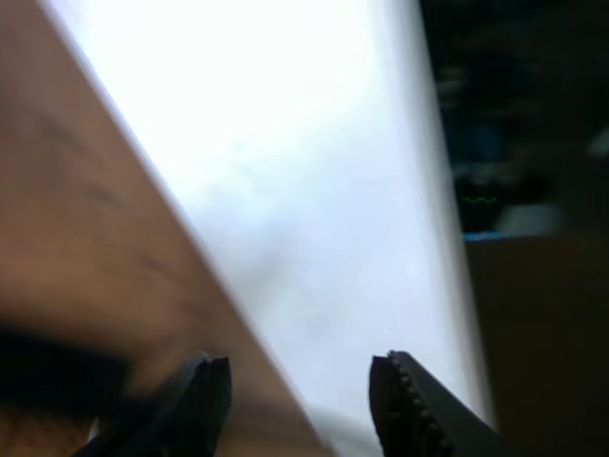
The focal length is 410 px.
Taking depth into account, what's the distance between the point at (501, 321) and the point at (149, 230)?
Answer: 1.09 m.
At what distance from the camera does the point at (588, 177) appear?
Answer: 2.89 m.
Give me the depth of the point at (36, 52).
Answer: 0.44 m.
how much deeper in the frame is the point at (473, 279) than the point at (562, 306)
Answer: 0.19 m.
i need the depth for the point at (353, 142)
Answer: 0.47 m.
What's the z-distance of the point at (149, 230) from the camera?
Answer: 0.56 m.
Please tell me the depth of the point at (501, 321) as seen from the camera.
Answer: 1.24 m.
